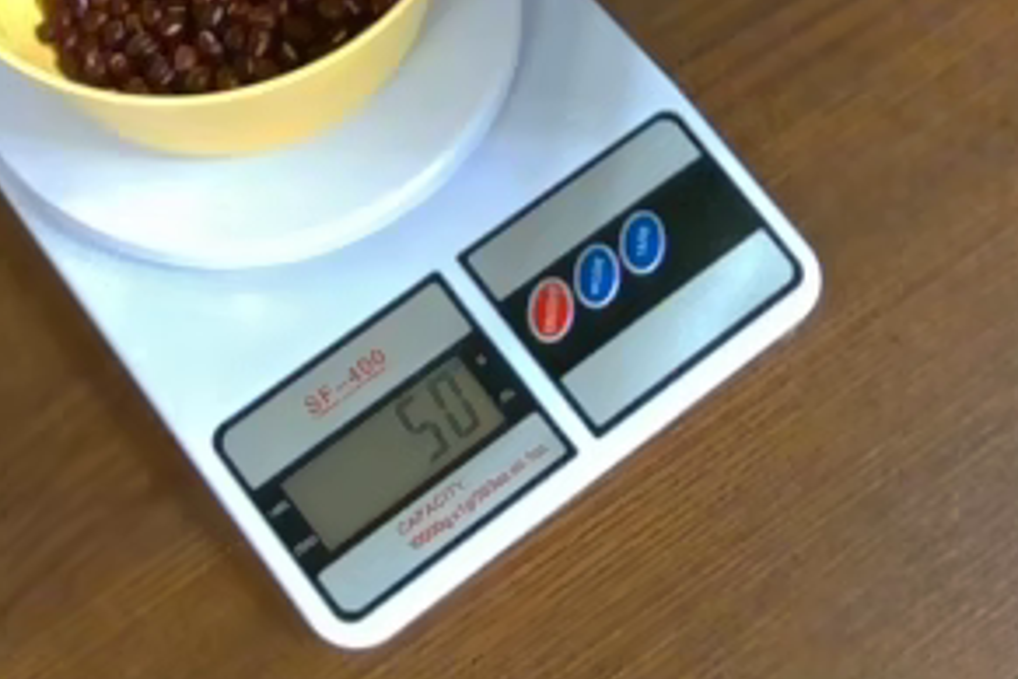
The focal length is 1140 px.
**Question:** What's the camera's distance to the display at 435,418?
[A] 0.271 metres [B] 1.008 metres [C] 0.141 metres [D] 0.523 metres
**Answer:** A

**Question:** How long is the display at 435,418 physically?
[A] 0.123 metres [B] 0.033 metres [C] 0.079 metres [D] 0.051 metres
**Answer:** D

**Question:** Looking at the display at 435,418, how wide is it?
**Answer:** 0.021 metres

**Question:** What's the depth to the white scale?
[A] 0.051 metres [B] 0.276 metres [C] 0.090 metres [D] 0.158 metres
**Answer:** B

